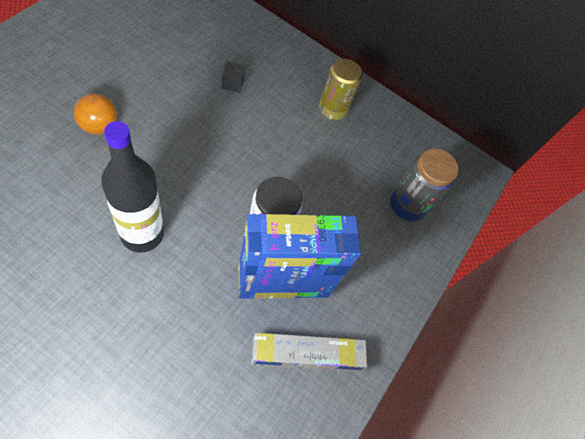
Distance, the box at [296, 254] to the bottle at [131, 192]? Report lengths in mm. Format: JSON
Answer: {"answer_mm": 248}
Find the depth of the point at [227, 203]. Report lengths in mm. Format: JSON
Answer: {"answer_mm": 927}
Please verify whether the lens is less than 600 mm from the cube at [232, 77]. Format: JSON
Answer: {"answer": false}
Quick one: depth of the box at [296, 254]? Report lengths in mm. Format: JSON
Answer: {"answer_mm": 684}
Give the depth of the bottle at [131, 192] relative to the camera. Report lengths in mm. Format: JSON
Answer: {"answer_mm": 684}
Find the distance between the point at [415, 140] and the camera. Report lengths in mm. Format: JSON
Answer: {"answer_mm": 1078}
